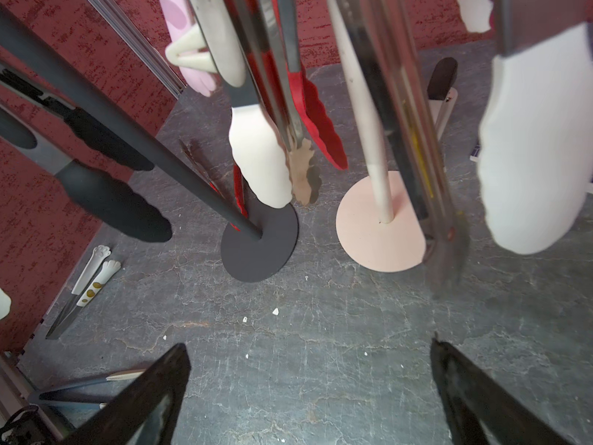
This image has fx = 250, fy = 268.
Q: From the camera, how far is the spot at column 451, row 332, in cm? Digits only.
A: 25.8
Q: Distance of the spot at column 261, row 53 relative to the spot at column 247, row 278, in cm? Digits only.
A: 30.7
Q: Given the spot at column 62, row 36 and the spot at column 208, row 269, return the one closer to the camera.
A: spot at column 208, row 269
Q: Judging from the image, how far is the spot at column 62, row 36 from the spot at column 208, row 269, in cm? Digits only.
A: 59.9
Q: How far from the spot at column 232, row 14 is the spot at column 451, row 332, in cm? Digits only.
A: 31.1
